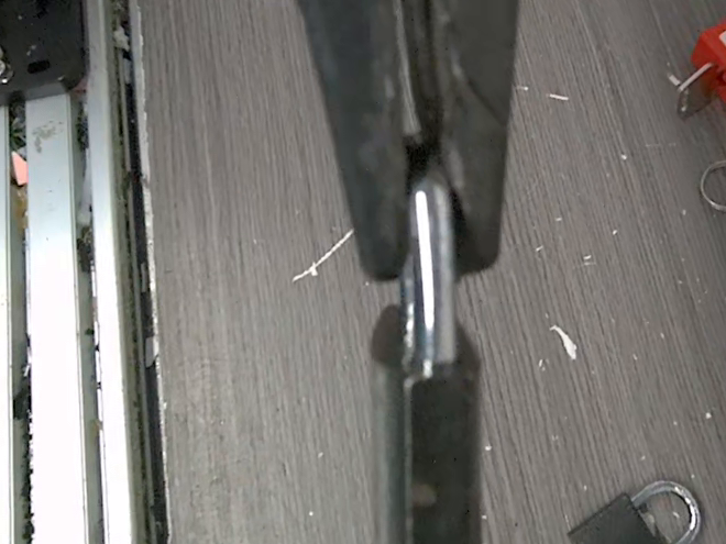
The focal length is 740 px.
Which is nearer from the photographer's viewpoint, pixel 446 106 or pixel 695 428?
pixel 446 106

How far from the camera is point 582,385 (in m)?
0.311

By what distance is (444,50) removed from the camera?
74mm

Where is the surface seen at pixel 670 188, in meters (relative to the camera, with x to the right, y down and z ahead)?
(0.144, -0.036, 0.327)

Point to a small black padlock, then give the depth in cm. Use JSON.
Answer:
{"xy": [441, 502], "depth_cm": 7.8}

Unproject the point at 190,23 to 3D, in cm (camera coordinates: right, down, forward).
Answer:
(-8.6, -12.1, 39.3)

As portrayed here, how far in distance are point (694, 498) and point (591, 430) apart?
4.8 cm

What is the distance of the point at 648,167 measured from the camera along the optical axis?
0.332m

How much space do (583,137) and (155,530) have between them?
0.820 ft

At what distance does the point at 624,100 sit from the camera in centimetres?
34.3

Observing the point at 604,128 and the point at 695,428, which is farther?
the point at 604,128

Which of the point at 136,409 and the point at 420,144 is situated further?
the point at 136,409

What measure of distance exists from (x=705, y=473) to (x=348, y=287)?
171mm

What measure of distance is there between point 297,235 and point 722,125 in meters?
0.208

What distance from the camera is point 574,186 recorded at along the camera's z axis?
33.5 cm

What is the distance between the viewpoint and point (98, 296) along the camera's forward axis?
0.357 metres

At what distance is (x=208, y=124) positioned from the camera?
0.375m

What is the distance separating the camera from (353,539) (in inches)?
12.24
